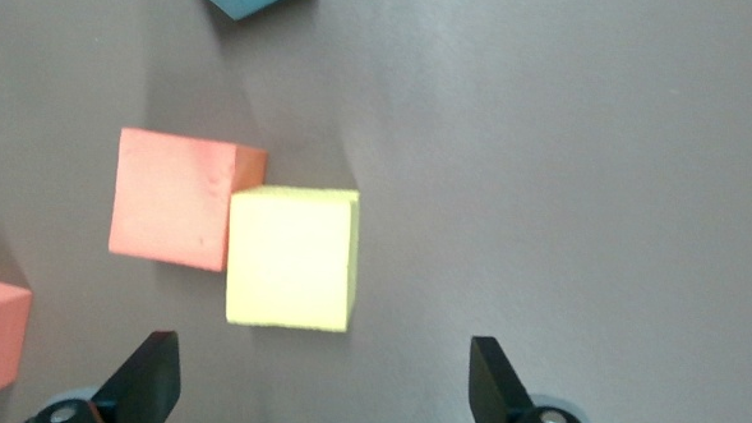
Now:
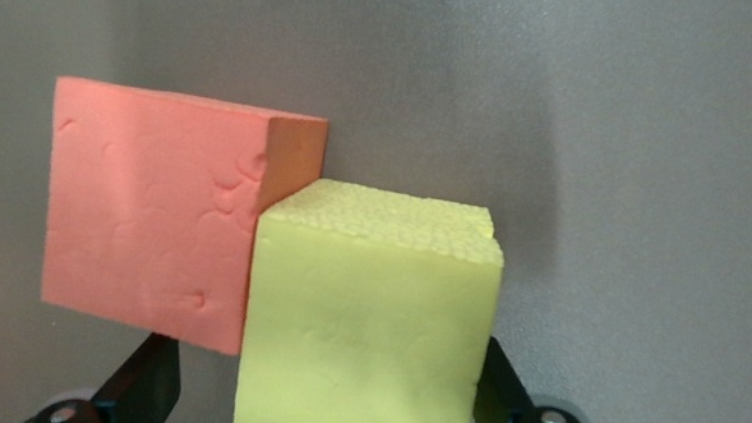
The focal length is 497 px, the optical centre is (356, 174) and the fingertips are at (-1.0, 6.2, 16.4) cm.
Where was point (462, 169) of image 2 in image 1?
[344, 172]
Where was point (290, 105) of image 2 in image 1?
[244, 143]
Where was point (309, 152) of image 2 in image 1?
[257, 168]
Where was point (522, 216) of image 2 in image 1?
[379, 194]
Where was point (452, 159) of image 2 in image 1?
[337, 167]
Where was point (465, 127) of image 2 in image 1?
[344, 150]
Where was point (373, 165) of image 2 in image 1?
[293, 174]
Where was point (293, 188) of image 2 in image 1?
[247, 186]
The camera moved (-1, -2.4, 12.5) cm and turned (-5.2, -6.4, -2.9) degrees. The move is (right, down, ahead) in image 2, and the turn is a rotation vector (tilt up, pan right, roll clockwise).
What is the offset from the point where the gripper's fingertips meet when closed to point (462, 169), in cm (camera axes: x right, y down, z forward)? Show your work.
Same point in image 1: (344, 172)
Lens distortion: small
With the camera's turn undone = (344, 172) rotated by (5.2, 6.4, 2.9) degrees = (401, 127)
Parallax in x = 401 - 462 = -61 px
Pixels from centre = 401 - 356 = 45 px
Depth = (focal length * move right - pixels from centre * move ahead) / parallax = (497 * (-1) - 45 * 12.5) / (-61) = (-497 - 562.5) / (-61) = -1059.5 / (-61) = 17.4 cm
Right of the camera = (x - centre x) * depth / focal length = (462 - 356) * 17.4 / 497 = 3.7 cm
Down from the camera = (y - centre y) * depth / focal length = (169 - 174) * 17.4 / 497 = -0.2 cm
Offset = (right, down, depth) - fingertips = (3.7, -0.2, 17.4) - (-1.0, 6.2, 16.4) = (4.7, -6.4, 1.0) cm
Between the fingers? no
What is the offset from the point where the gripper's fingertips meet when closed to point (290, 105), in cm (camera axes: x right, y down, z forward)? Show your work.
Same point in image 1: (244, 143)
Lens distortion: small, but the shift is too small to rely on once the turn is undone
Depth by eye ≈ 17.7 cm
Right of the camera = (x - centre x) * depth / focal length = (290 - 356) * 17.7 / 497 = -2.4 cm
Down from the camera = (y - centre y) * depth / focal length = (105 - 174) * 17.7 / 497 = -2.5 cm
Offset = (right, down, depth) - fingertips = (-2.4, -2.5, 17.7) - (-1.0, 6.2, 16.4) = (-1.4, -8.7, 1.3) cm
Between the fingers? no
